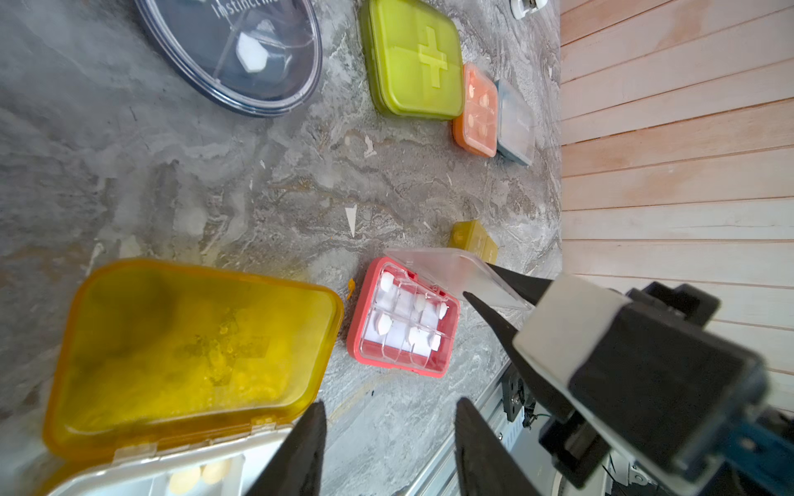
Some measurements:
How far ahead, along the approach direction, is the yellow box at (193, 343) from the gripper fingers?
0.03 metres

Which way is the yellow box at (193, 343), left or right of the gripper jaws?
Left

